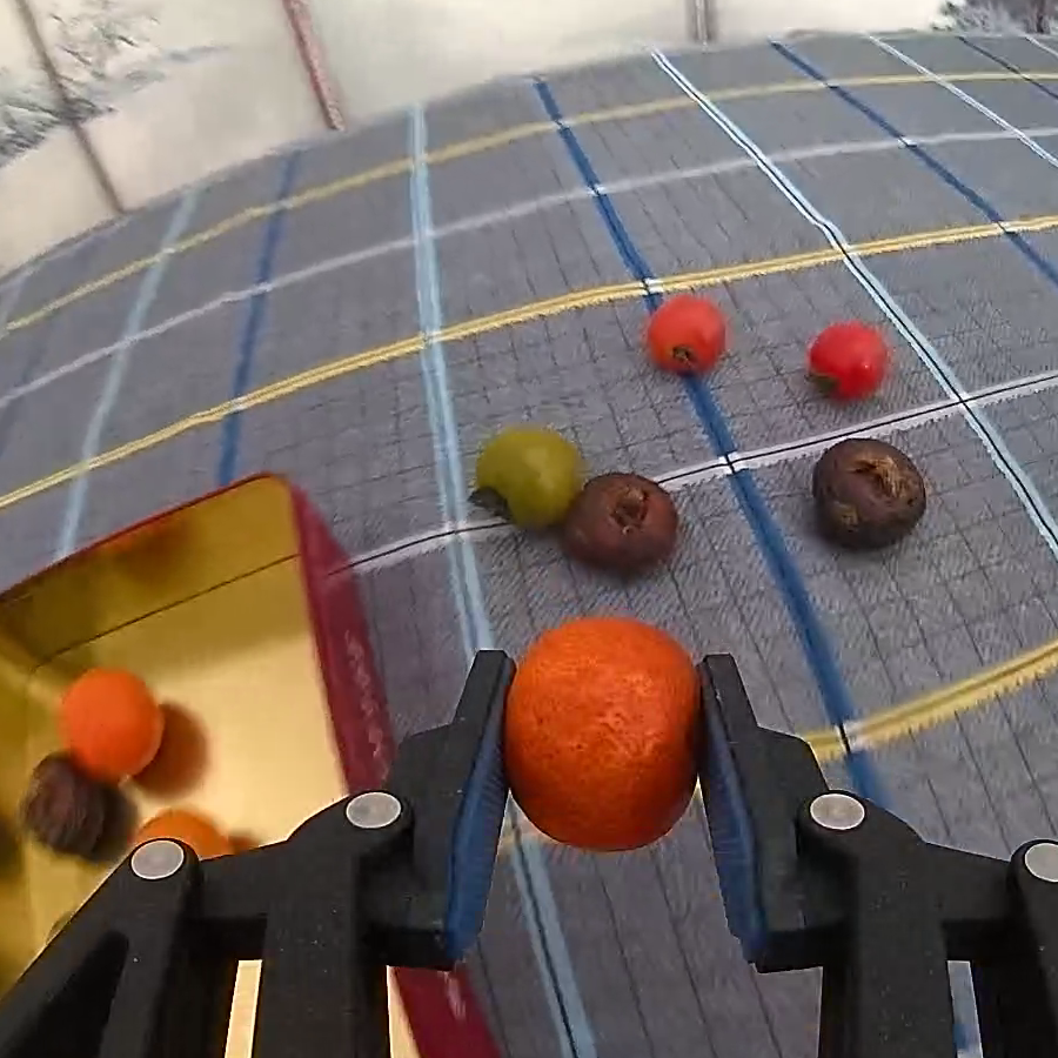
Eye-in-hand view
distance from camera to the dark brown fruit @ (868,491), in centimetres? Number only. 22.4
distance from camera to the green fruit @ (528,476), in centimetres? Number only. 23.8
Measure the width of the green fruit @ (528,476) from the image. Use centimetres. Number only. 3.6
